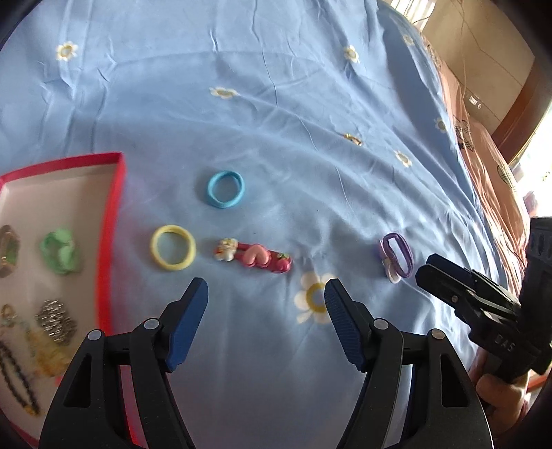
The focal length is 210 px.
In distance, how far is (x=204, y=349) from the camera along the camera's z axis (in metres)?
0.123

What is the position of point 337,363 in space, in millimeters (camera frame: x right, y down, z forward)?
(54, 103, 132)

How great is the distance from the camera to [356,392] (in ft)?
0.376

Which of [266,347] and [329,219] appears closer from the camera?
[266,347]

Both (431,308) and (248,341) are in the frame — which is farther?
(431,308)

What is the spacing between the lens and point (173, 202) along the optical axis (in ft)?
0.594

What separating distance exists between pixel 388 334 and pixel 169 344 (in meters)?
0.082

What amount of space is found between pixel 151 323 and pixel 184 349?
0.017 metres

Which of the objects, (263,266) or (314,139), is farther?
(314,139)

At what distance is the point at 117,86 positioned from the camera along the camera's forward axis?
0.227 m

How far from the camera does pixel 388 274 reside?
0.175 m

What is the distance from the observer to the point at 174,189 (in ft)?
0.616

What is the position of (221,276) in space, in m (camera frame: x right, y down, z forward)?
(-0.034, 0.037, 0.157)

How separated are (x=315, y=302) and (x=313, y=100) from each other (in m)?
0.335

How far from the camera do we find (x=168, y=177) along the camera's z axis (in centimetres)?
19.3

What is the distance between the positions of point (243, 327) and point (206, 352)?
1.28 inches

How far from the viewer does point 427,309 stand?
15.8 centimetres

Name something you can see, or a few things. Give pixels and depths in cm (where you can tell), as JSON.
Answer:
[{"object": "green tie", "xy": [60, 250]}, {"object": "yellow ring", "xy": [173, 247]}, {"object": "pink hair clip", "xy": [253, 257], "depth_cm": 16.1}, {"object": "blue ring", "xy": [226, 189]}, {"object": "red tray", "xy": [109, 221], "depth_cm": 13.6}]
